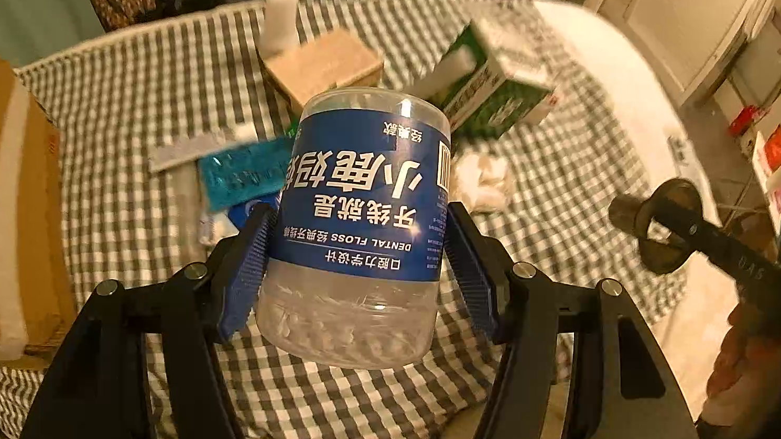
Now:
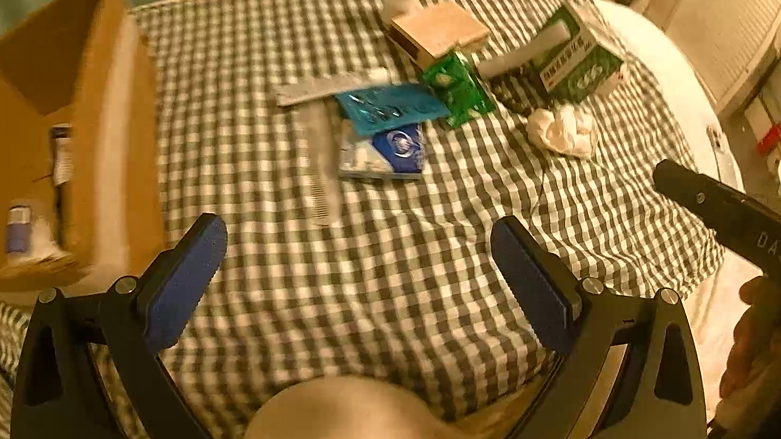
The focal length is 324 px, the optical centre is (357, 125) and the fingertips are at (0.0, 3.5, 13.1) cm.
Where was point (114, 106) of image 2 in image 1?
[3, 186]
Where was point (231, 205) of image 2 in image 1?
[116, 273]
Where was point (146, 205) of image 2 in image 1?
[44, 274]
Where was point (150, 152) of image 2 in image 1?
[50, 220]
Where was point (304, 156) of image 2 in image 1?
[174, 225]
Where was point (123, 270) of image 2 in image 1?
[24, 340]
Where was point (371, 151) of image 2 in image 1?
[227, 224]
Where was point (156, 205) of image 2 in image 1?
[59, 270]
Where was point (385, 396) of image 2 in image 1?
out of view
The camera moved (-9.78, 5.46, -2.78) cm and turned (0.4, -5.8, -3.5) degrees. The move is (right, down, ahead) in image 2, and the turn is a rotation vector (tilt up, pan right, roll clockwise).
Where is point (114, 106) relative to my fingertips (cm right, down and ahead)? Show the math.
Match in image 1: (3, 186)
Lens distortion: too large to triangulate
Estimated depth: about 18.8 cm
Right of the camera: about -17.9 cm
Down from the camera: about -1.4 cm
From the fingertips = (right, down, depth) - fingertips = (-17.9, -1.4, 18.8) - (0.0, 3.5, 13.1) = (-17.9, -4.9, 5.7) cm
Would the fingertips close on that exact spot? no
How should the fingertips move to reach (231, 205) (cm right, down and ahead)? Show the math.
Match in image 1: (116, 273)
Lens distortion: too large to triangulate
Estimated depth: about 26.1 cm
Right of the camera: about -11.0 cm
Down from the camera: about 7.0 cm
From the fingertips = (right, down, depth) - fingertips = (-11.0, 7.0, 26.1) - (0.0, 3.5, 13.1) = (-11.0, 3.5, 13.0) cm
Would the fingertips close on that exact spot? no
